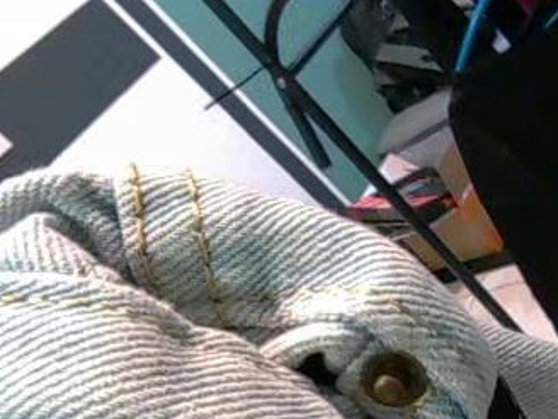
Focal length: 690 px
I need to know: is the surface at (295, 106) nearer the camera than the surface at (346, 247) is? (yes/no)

no

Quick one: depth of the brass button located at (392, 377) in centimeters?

Its depth is about 6.9 cm.

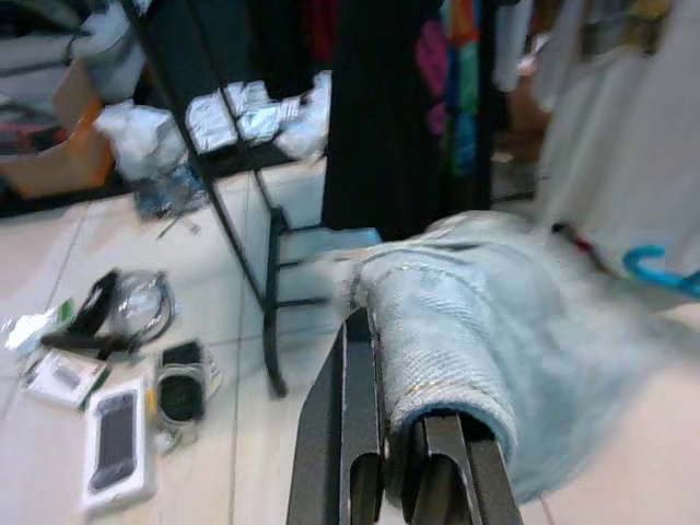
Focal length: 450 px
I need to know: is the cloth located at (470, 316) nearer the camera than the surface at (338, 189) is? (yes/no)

yes

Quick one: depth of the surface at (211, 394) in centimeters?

Its depth is about 93.0 cm.

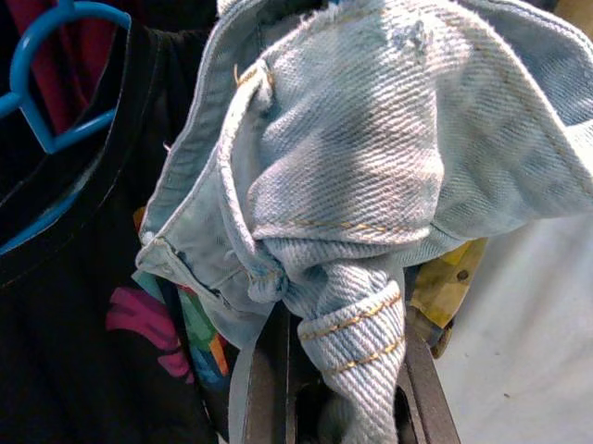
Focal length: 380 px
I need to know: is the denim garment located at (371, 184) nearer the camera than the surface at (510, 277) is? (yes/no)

yes

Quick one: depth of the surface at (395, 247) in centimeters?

Its depth is about 6.3 cm.

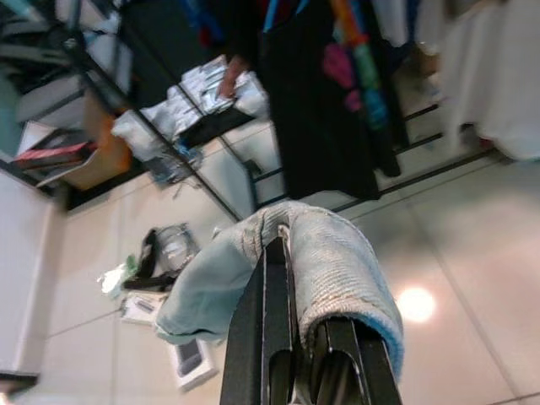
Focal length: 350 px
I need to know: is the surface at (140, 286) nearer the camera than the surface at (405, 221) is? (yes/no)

no

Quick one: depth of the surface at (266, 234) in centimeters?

Its depth is about 11.7 cm.

